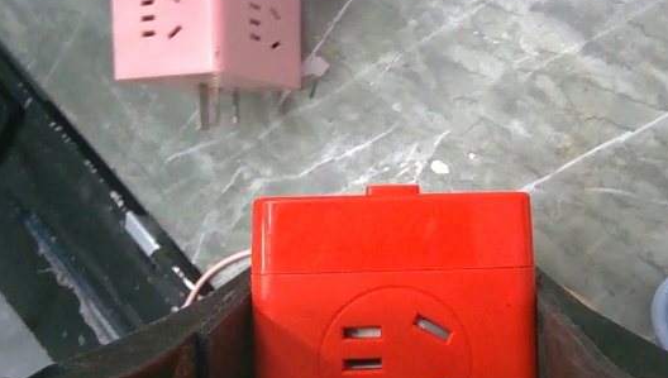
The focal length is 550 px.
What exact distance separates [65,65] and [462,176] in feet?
0.847

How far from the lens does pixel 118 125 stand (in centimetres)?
33.9

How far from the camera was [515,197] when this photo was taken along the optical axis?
0.360ft

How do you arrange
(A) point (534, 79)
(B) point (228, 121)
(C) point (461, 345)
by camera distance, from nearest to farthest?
(C) point (461, 345) → (A) point (534, 79) → (B) point (228, 121)

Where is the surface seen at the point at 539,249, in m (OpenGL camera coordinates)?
(0.086, -0.025, -0.219)

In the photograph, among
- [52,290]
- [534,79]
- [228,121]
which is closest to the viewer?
[534,79]

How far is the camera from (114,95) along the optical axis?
34.0 cm

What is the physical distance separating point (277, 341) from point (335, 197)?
31mm

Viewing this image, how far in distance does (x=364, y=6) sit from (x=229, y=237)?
13.7 centimetres

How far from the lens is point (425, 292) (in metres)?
0.108

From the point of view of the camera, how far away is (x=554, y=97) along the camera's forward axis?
0.213 m

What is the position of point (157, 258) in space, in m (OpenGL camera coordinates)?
(-0.097, -0.040, -0.328)

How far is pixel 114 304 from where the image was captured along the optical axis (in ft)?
1.130

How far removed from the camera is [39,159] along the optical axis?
0.373 meters

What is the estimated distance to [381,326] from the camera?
10.9 cm

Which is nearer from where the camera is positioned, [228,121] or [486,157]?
[486,157]

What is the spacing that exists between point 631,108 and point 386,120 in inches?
4.15

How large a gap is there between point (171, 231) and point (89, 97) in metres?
0.098

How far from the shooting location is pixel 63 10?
14.05 inches

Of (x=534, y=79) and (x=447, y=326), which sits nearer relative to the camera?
(x=447, y=326)

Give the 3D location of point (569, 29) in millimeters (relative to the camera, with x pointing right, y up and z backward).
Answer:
(94, 64, -209)

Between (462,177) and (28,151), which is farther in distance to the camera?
(28,151)

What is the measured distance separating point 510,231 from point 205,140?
226 millimetres
